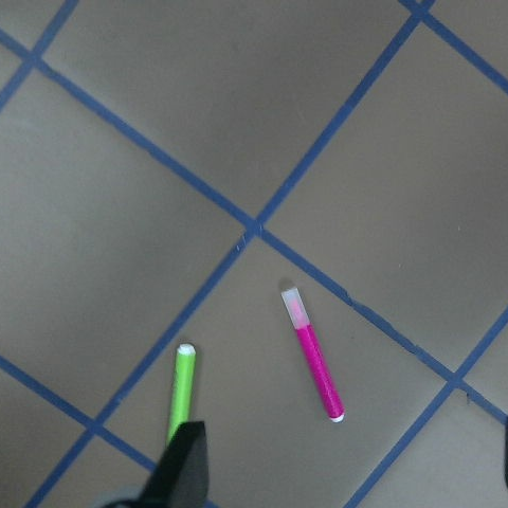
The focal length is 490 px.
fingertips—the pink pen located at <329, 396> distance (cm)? 30.3 cm
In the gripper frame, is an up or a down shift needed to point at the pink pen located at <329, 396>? down
